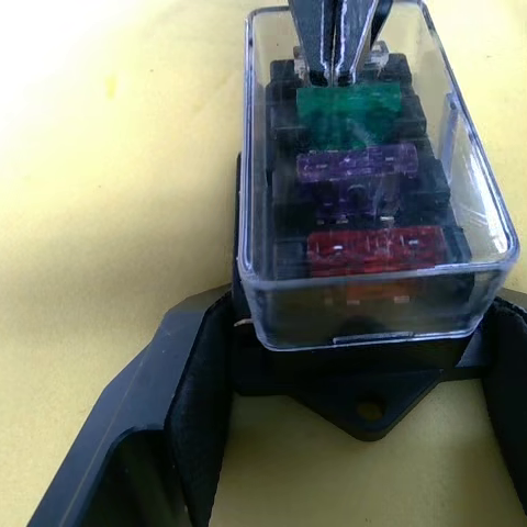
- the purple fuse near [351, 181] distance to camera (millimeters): 74
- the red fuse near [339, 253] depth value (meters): 0.065
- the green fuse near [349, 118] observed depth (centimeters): 8.4
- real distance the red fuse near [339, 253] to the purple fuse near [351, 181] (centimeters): 1.6
